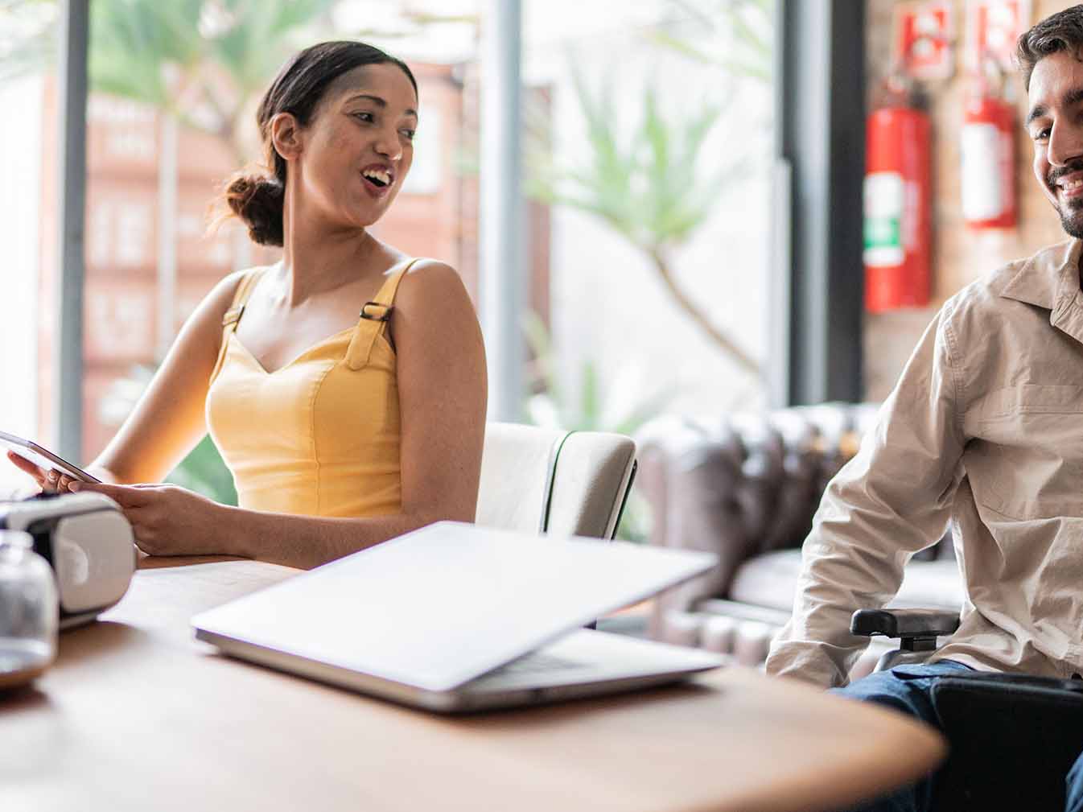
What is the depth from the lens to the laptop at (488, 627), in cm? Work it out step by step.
Opposite edges: (232, 657), (718, 657)
True span across the view ≈ 29.9 cm
Apparent span = 718 - 232 = 486 px
Focal length ≈ 1590 px
Depth = focal length · true span / apparent span = 1590 · 29.9 / 486 = 97.8 cm
